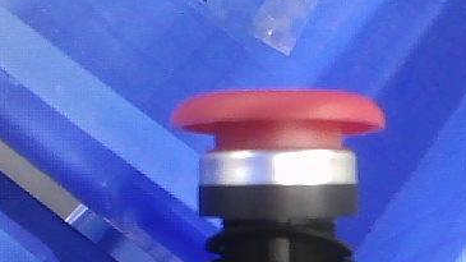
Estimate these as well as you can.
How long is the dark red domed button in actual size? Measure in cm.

Approx. 3.8 cm.

